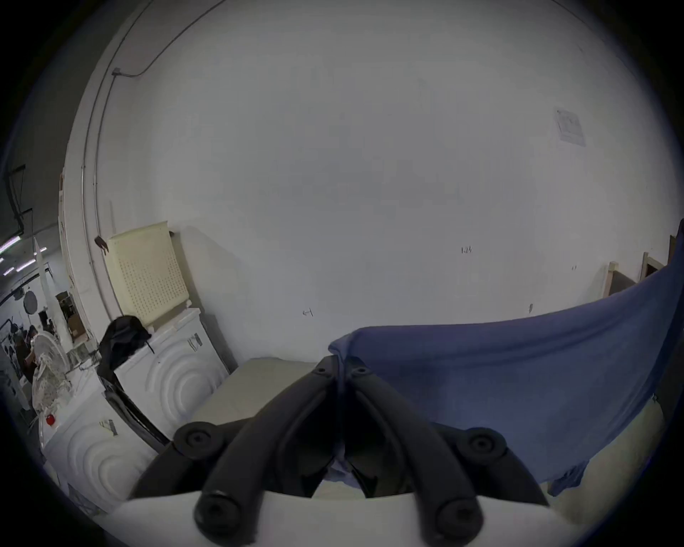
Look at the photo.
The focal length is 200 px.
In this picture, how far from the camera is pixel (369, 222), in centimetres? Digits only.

65.1

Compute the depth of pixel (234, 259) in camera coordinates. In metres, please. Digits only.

0.828

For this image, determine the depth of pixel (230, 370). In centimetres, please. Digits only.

110.1

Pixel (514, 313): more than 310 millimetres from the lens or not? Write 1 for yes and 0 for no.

1

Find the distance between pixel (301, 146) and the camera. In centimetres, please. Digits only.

60.8

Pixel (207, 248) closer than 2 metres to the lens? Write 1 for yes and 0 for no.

1

